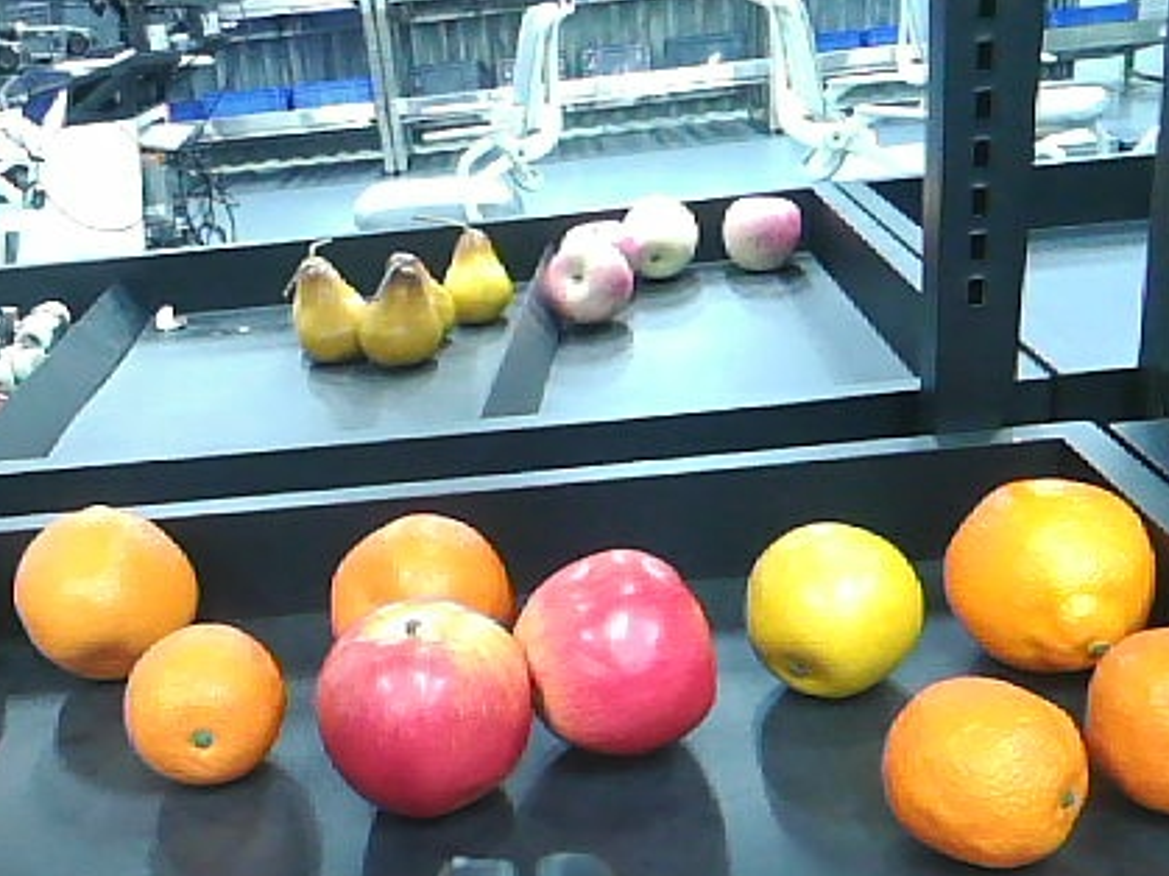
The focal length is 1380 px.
**Question:** Looking at the lemon @ (835, 598), how wide is it? No need to be exact. Answer in a sentence.
**Answer:** A gripper closing on the lemon @ (835, 598) needs an opening of about 80 mm.

